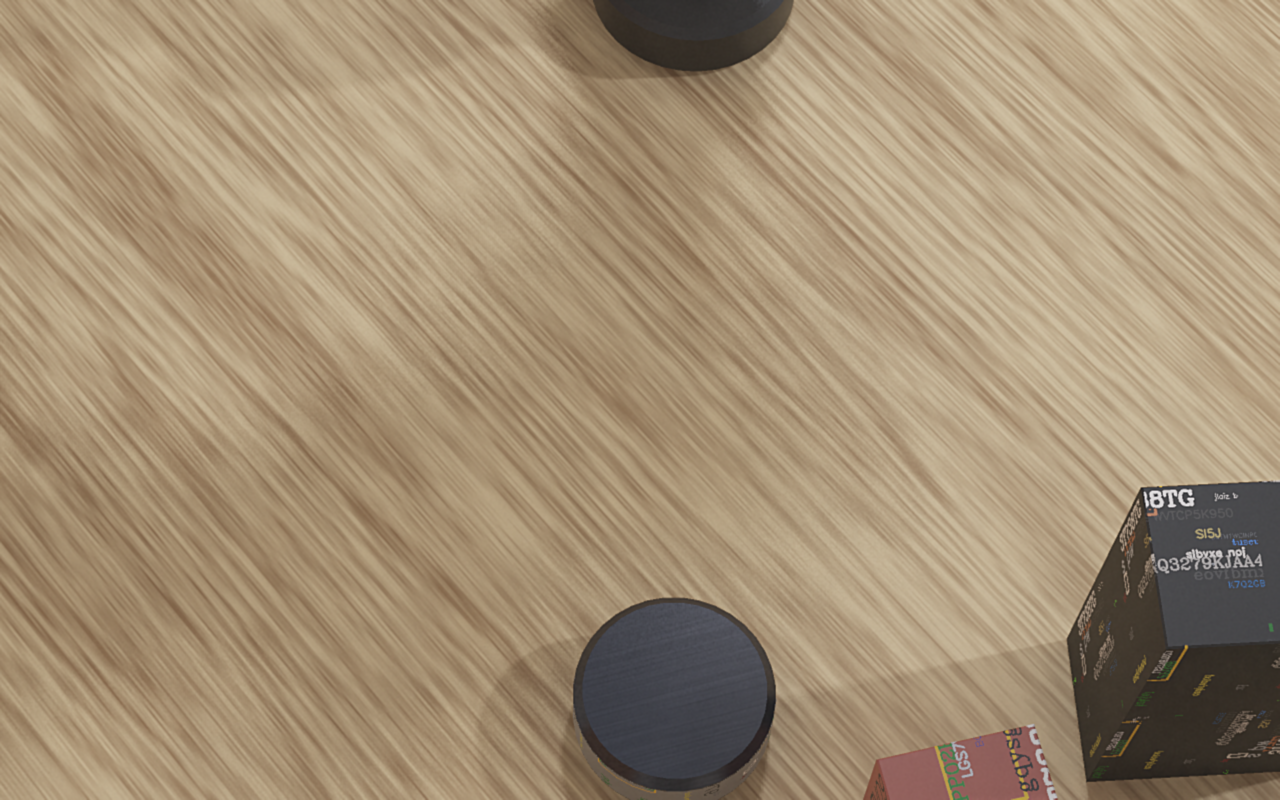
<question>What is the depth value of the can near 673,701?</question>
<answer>Roughly 106.6 centimetres</answer>
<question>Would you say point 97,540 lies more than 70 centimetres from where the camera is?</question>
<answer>Yes</answer>
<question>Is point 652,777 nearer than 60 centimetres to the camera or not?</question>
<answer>No</answer>
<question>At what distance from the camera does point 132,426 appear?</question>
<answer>Roughly 115.3 centimetres</answer>
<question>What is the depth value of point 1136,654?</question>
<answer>Roughly 98.5 centimetres</answer>
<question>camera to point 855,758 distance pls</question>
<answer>Roughly 109.3 centimetres</answer>
